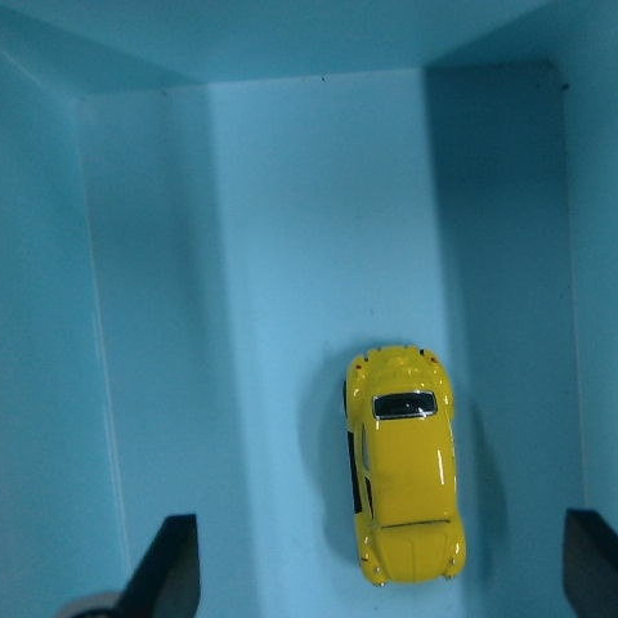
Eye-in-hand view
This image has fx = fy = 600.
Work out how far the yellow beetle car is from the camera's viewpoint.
0.236 m
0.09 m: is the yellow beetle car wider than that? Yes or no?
no
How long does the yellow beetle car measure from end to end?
0.100 m
